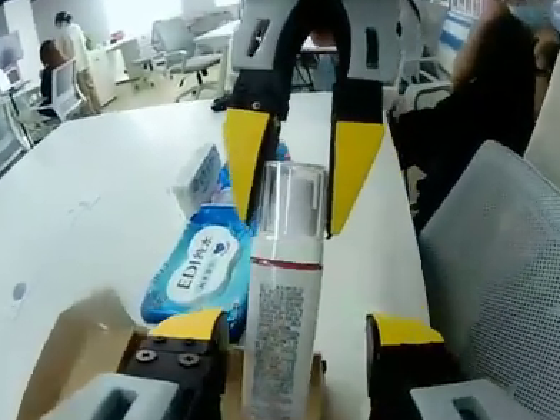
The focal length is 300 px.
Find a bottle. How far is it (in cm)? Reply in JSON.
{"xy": [286, 266], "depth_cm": 11.2}
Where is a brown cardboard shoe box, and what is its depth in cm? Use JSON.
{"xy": [92, 337], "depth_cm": 23.5}
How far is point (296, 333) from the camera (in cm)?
10.9
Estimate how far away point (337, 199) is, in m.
0.12
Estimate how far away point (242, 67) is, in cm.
13.4
